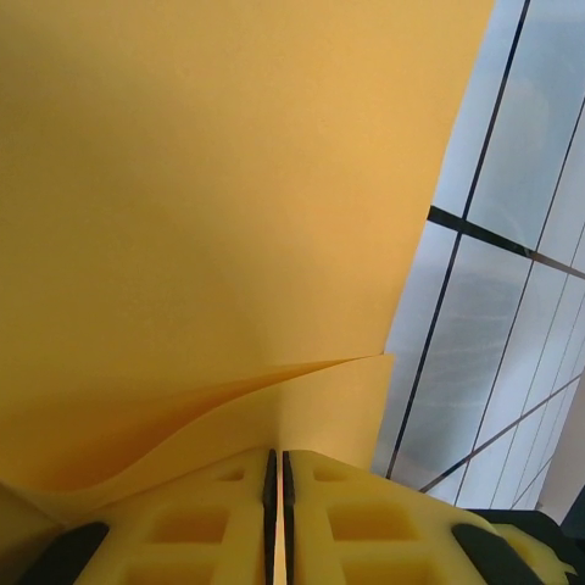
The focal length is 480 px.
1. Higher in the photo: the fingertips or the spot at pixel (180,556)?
The fingertips are higher in the photo.
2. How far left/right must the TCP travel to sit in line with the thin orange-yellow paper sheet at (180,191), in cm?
Should be 1.3 centimeters left.
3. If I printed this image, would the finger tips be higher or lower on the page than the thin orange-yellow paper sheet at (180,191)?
In the image, the finger tips appear lower than the thin orange-yellow paper sheet at (180,191).
